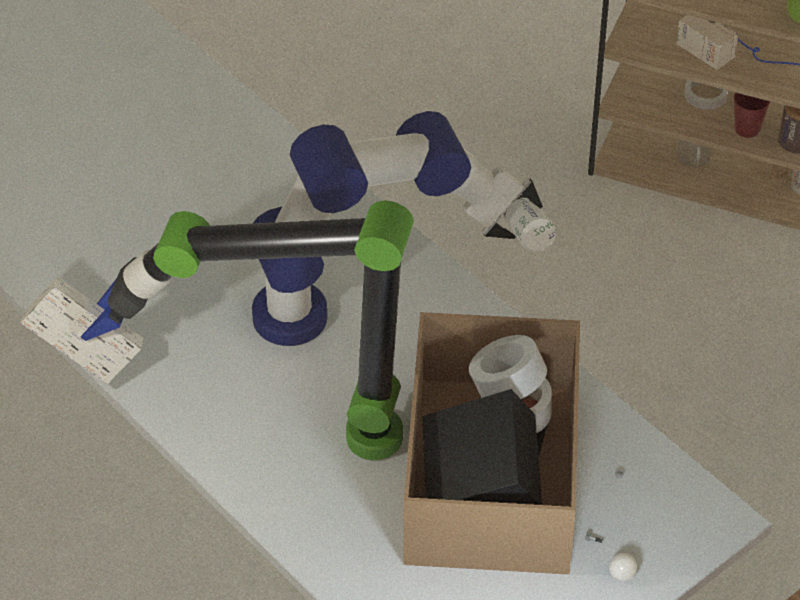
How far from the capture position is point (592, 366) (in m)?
4.931

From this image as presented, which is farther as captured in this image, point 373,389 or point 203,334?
point 203,334

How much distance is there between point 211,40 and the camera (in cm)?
563.6

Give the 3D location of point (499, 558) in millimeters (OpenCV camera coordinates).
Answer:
(155, 402, 3500)

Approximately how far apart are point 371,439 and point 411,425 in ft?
0.553

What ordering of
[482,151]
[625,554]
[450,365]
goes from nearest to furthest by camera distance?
[625,554] < [450,365] < [482,151]

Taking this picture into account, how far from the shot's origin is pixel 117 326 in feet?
11.664

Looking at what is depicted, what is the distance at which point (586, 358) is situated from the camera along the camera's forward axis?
494.7 centimetres

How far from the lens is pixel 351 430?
12.025ft

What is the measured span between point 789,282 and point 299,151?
1.816 metres

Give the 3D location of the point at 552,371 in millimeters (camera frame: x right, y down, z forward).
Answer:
(253, 119, 3734)

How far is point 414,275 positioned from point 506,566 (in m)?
0.640

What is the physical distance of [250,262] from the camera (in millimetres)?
3958

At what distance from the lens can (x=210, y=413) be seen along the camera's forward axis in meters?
3.734

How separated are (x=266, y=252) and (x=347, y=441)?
427 mm

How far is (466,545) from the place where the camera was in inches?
137.01

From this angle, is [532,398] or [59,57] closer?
[532,398]
